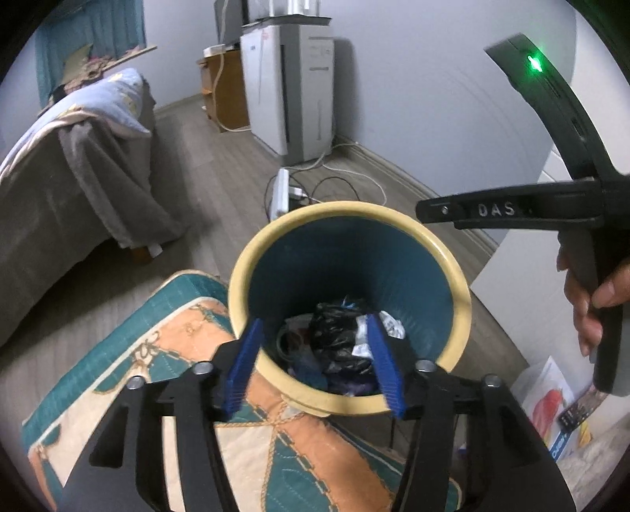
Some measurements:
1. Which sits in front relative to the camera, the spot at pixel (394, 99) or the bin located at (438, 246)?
the bin located at (438, 246)
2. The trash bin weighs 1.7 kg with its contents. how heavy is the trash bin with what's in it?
The trash bin weighs 1.7 kg with its contents.
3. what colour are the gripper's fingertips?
Blue
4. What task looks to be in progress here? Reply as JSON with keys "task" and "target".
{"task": "handling trash at a bin with a gripper", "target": "trash bin"}
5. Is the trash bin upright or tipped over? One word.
Upright
